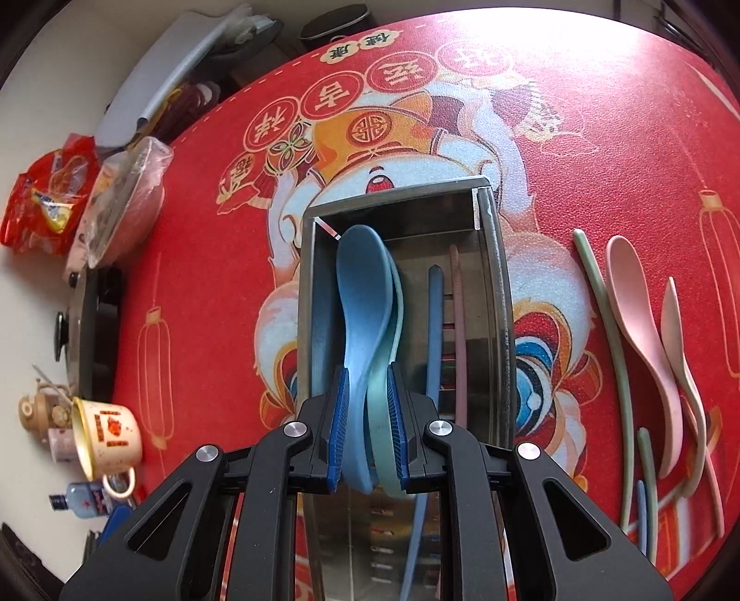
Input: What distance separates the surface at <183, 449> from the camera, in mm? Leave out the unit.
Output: 208
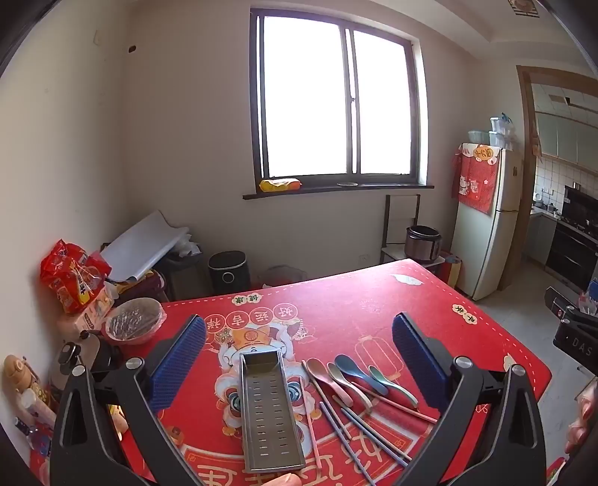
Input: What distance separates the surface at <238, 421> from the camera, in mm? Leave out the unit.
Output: 346
